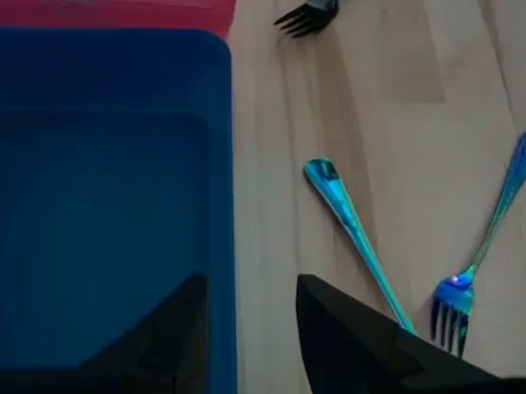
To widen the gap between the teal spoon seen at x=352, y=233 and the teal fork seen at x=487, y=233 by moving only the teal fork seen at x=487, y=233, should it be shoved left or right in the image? Right
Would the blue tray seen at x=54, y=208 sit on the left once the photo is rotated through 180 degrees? No
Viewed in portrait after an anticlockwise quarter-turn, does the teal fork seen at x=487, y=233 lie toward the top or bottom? Top
